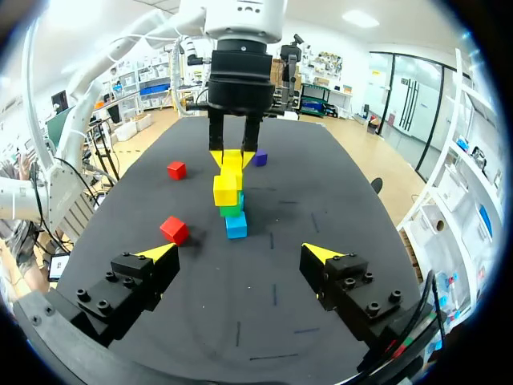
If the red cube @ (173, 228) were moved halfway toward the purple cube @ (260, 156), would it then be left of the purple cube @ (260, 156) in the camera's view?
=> Yes.
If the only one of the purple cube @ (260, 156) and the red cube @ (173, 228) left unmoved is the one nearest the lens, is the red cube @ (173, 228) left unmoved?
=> Yes.
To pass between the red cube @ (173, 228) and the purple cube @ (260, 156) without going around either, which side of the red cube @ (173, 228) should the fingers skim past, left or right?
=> Right.
